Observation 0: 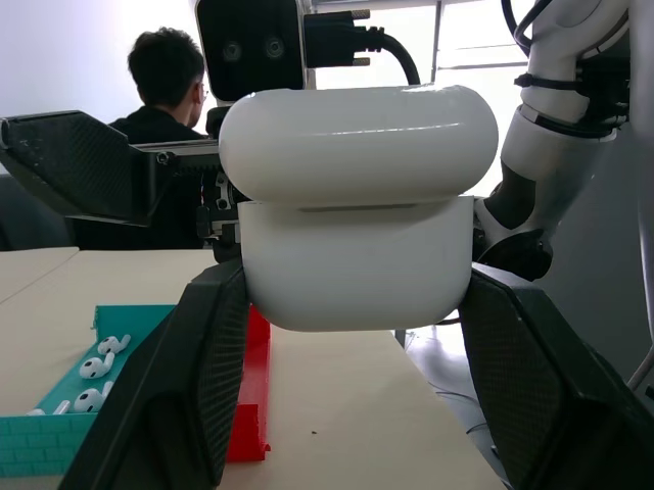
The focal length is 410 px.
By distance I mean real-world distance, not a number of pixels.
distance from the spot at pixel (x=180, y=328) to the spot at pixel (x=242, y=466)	232 millimeters
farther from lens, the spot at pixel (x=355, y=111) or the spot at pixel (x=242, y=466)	the spot at pixel (x=242, y=466)
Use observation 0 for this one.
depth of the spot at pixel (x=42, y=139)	88 millimeters
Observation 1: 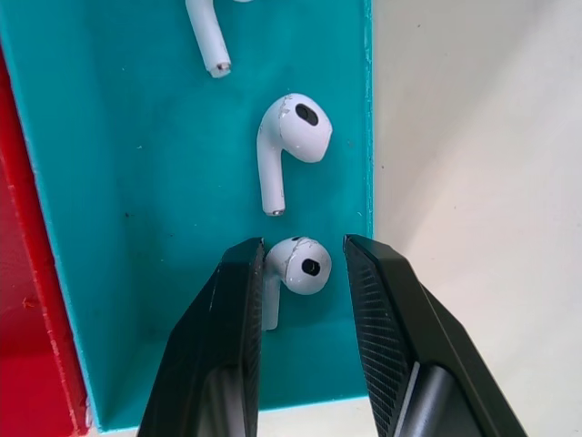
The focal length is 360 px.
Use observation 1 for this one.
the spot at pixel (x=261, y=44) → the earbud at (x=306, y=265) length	64 millimeters
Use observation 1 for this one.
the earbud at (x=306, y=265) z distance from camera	95 millimeters
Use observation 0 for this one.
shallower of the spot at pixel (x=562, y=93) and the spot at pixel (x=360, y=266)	the spot at pixel (x=360, y=266)
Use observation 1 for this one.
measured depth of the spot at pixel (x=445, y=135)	121 millimeters
